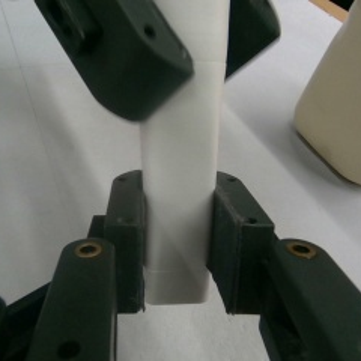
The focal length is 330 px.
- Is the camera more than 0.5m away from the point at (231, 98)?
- no
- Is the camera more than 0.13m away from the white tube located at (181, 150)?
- no
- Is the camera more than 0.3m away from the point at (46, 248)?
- no
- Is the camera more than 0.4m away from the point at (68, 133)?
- no
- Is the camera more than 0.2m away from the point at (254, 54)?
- no
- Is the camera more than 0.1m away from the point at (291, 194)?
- yes
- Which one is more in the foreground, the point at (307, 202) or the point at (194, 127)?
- The nearer to the camera, of the point at (307, 202) and the point at (194, 127), is the point at (194, 127).
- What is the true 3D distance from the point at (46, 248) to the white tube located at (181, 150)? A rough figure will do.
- The distance of the point at (46, 248) from the white tube located at (181, 150) is about 0.11m.
